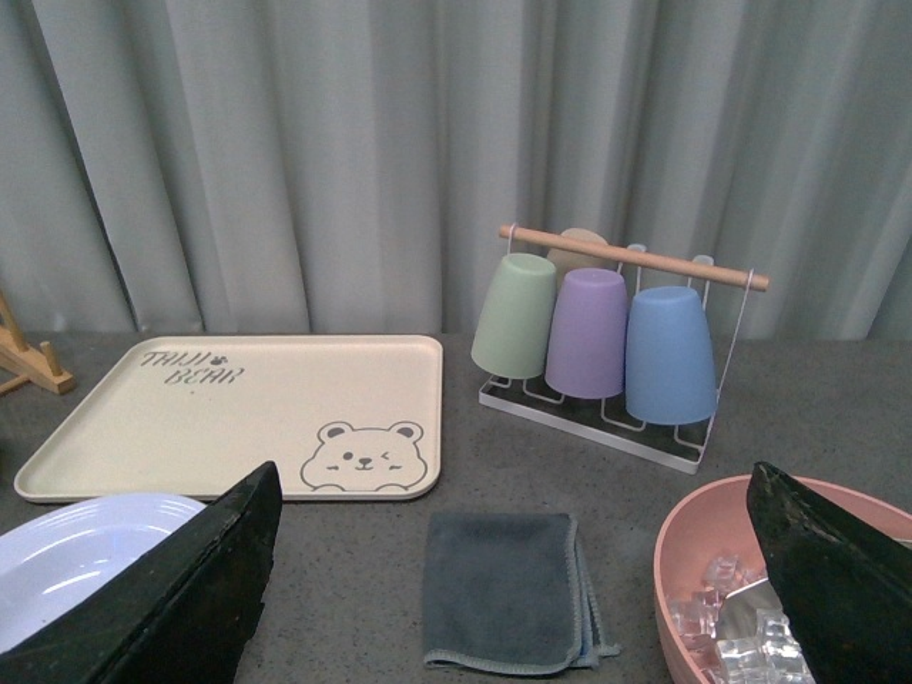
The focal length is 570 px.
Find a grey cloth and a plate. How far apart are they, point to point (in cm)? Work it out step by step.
Grey cloth: pixel (510, 609), depth ≈ 39.1 cm
Plate: pixel (64, 555), depth ≈ 41.6 cm
Offset across the image ≈ 32.9 cm
Depth offset = 41.6 − 39.1 = 2.5 cm
Distance = √(offset across the image² + depth offset²) = √(32.9² + 2.5²) = 33.0 cm
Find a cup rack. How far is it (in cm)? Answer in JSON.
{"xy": [603, 421], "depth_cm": 57.0}
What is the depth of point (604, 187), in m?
0.663
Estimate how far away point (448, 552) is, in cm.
43.3
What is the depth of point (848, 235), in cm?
70.1
